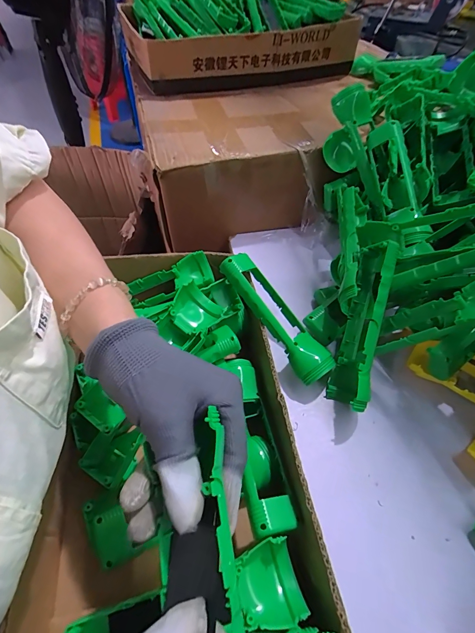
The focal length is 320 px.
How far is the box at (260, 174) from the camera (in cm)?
55.4
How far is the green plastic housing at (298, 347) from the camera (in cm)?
35.3
